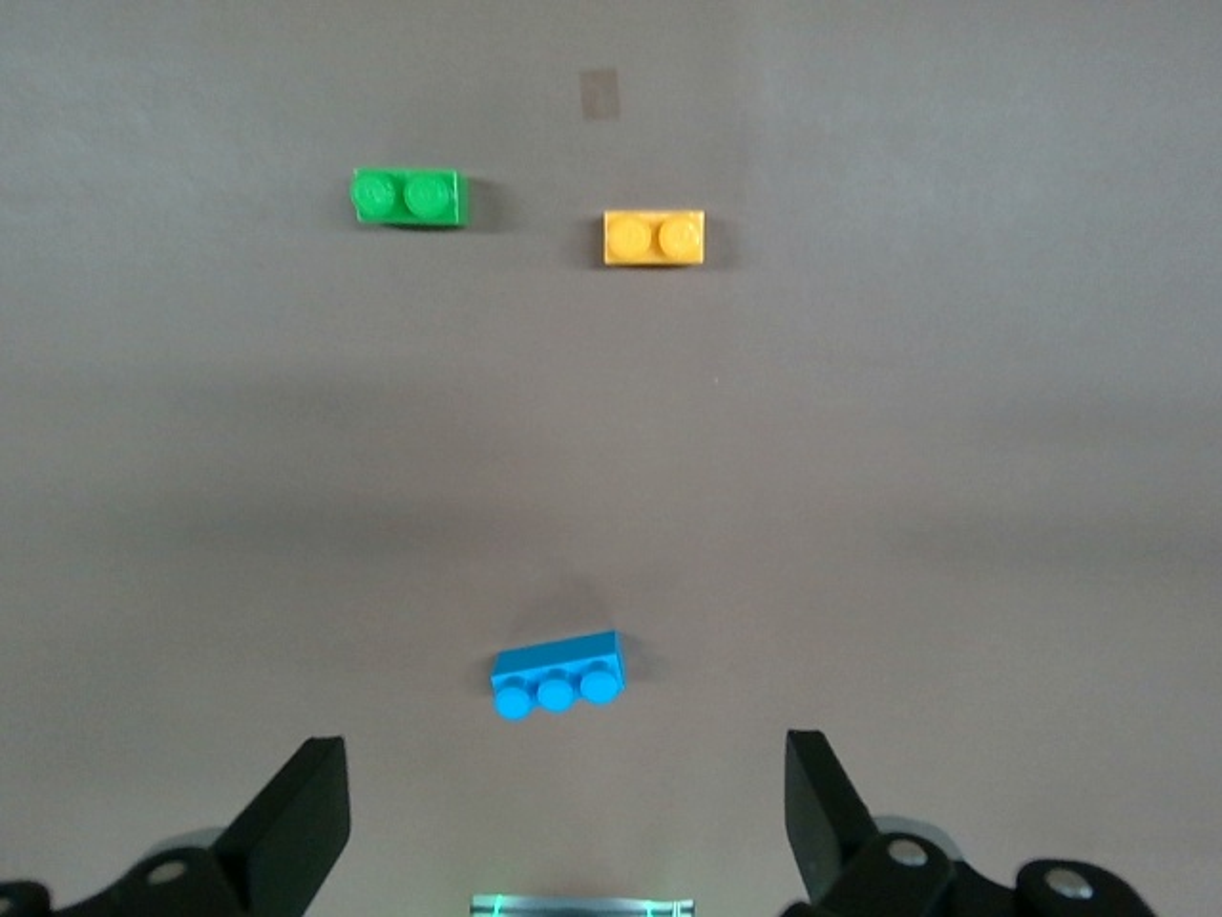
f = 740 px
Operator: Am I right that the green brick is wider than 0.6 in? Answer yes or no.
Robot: yes
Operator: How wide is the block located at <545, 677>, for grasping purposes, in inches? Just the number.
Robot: 2.1
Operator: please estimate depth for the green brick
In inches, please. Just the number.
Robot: 17.4
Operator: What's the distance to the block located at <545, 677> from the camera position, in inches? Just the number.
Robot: 21.3
